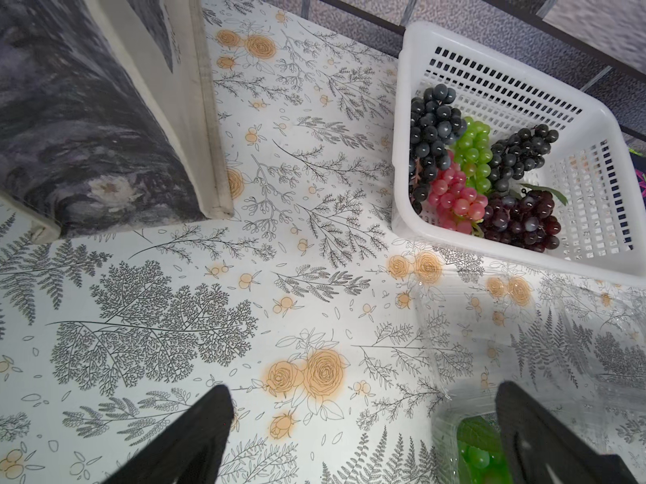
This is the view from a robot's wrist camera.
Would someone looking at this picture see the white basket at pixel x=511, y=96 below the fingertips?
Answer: no
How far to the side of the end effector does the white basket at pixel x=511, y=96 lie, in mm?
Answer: 218 to the right
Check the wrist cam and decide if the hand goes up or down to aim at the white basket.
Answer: up
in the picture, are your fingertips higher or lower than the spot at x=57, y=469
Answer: higher
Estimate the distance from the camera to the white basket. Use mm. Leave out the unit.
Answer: 393
